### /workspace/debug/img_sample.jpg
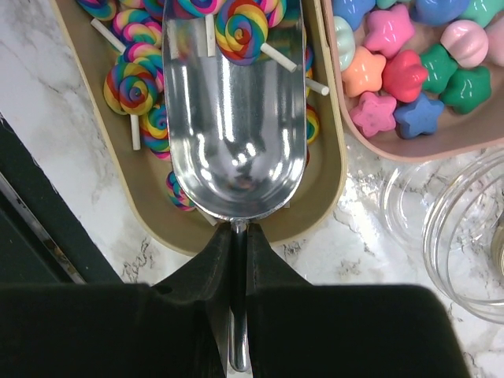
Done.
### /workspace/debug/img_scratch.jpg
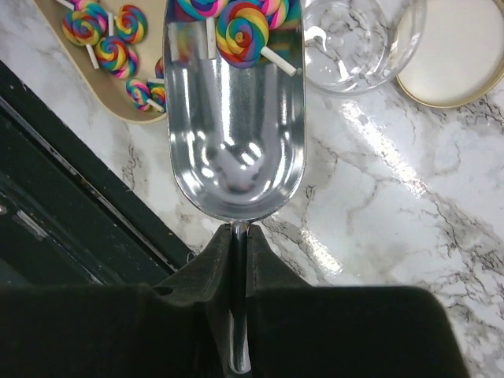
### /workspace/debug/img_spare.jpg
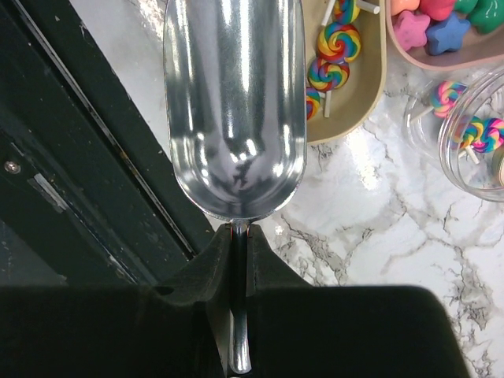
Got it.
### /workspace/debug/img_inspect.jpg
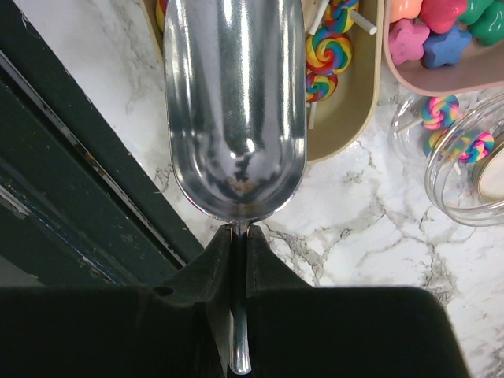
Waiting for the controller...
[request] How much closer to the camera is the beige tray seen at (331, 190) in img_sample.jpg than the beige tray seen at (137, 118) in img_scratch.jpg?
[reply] 9.2 cm
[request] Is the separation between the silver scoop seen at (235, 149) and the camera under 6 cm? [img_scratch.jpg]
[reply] no
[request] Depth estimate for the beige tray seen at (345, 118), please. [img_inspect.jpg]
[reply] 18.1 cm
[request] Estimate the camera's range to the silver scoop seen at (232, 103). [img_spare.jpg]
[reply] 12.0 cm
